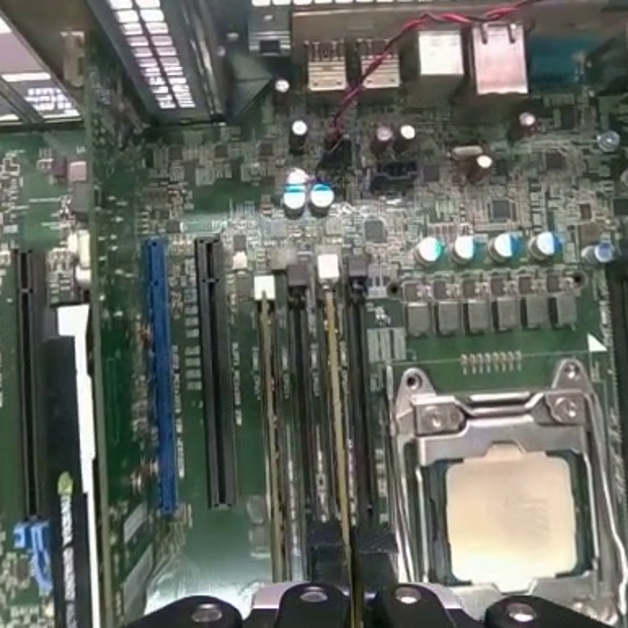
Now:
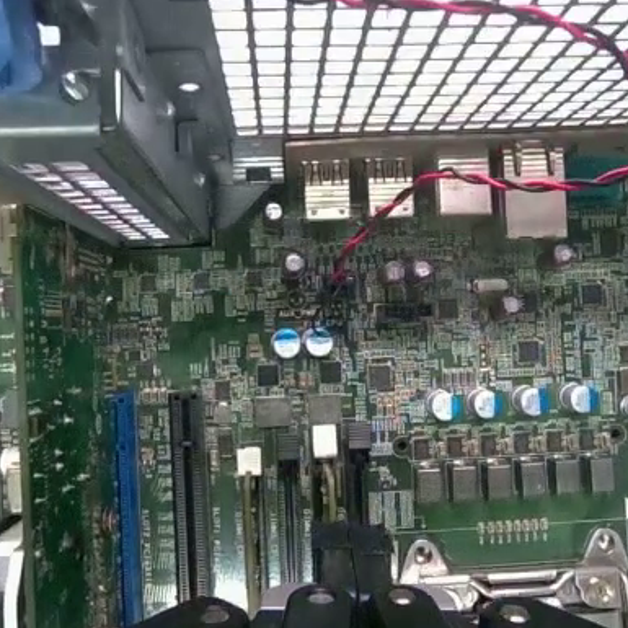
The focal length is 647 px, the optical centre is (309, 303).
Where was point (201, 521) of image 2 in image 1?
[223, 351]
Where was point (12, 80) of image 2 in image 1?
out of view
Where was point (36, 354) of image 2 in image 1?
[99, 156]
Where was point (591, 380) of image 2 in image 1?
[555, 233]
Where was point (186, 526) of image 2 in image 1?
[211, 356]
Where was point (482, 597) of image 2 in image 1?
[465, 416]
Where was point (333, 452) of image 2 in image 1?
[336, 276]
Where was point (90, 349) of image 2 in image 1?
[132, 182]
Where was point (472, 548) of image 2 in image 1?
[456, 376]
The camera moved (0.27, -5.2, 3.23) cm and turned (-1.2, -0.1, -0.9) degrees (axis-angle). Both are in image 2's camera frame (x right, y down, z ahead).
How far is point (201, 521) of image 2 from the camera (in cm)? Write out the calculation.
Match in image 1: (223, 351)
Lens distortion: small
With the camera's turn undone = (223, 351) rotated by (1.2, 0.1, 0.9) degrees = (224, 336)
Parallax in y = 336 - 521 = -185 px
Pixels from centre = 336 - 303 = 33 px
Depth = (focal length * move down - pixels from centre * move ahead) / parallax = (647 * (-5.2) - 33 * 3.23) / (-185) = (-3364.4 - 106.59) / (-185) = -3470.99 / (-185) = 18.8 cm
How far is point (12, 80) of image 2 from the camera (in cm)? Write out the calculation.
Match in image 1: out of view, so can't triangulate
Depth by eye: about 8.0 cm
